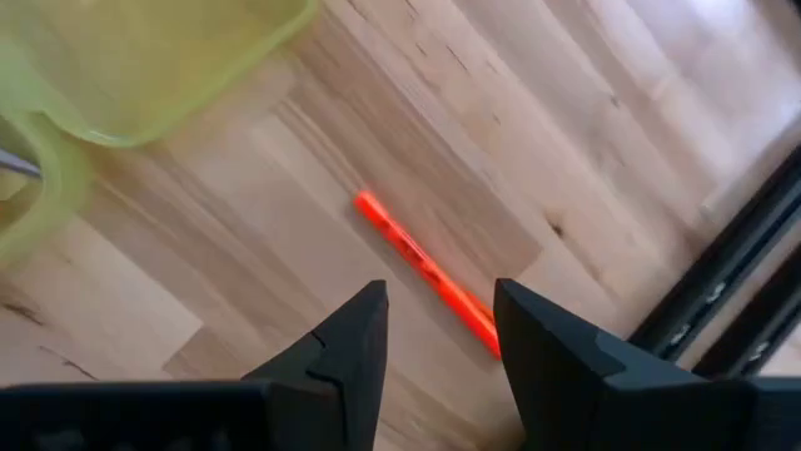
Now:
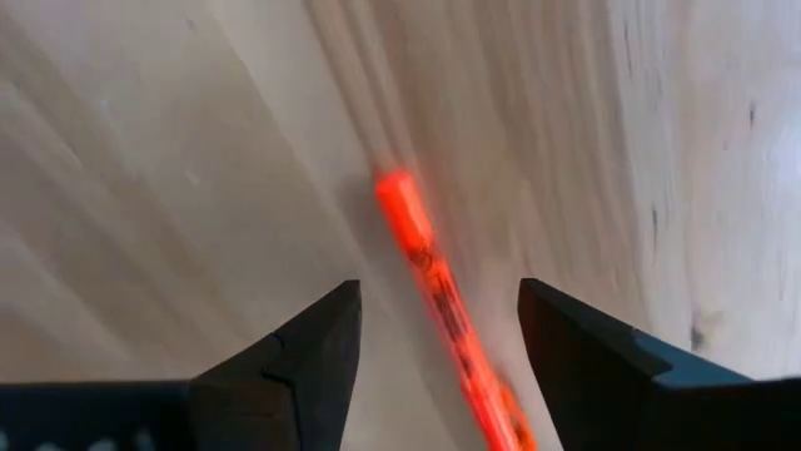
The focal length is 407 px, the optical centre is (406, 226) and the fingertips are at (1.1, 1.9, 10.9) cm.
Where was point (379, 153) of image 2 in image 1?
[351, 189]
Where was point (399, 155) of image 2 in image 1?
[360, 187]
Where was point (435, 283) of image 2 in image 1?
[397, 236]
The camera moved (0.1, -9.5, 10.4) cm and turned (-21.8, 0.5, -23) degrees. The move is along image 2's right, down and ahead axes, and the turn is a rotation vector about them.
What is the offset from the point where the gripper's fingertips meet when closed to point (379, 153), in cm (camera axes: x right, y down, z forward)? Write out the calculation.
Match in image 1: (351, 189)
Lens distortion: small
Without the rotation = (351, 189) rotated by (21.8, -0.5, 23) degrees = (395, 0)
Parallax in y = 0 - 153 = -153 px
Pixels from centre = 0 - 226 = -226 px
Depth = (focal length * move down - pixels from centre * move ahead) / parallax = (407 * (-9.5) - (-226) * 10.4) / (-153) = (-3866.5 - (-2350.4)) / (-153) = -1516.1 / (-153) = 9.9 cm
Right of the camera = (x - centre x) * depth / focal length = (379 - 406) * 9.9 / 407 = -0.7 cm
Down from the camera = (y - centre y) * depth / focal length = (153 - 226) * 9.9 / 407 = -1.8 cm
Offset = (right, down, depth) - fingertips = (-0.7, -1.8, 9.9) - (1.1, 1.9, 10.9) = (-1.8, -3.7, -1.0) cm
Is that point where the fingertips would close? no
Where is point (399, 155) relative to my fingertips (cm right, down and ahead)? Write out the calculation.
Match in image 1: (360, 187)
Lens distortion: small
Without the rotation = (360, 187) rotated by (21.8, -0.5, 23) degrees = (405, 2)
Parallax in y = 2 - 155 = -153 px
Pixels from centre = 2 - 226 = -224 px
Depth = (focal length * move down - pixels from centre * move ahead) / parallax = (407 * (-9.5) - (-224) * 10.4) / (-153) = (-3866.5 - (-2329.6)) / (-153) = -1536.9 / (-153) = 10.0 cm
Right of the camera = (x - centre x) * depth / focal length = (399 - 406) * 10.0 / 407 = -0.2 cm
Down from the camera = (y - centre y) * depth / focal length = (155 - 226) * 10.0 / 407 = -1.7 cm
Offset = (right, down, depth) - fingertips = (-0.2, -1.7, 10.0) - (1.1, 1.9, 10.9) = (-1.3, -3.6, -0.9) cm
Is that point where the fingertips would close? no
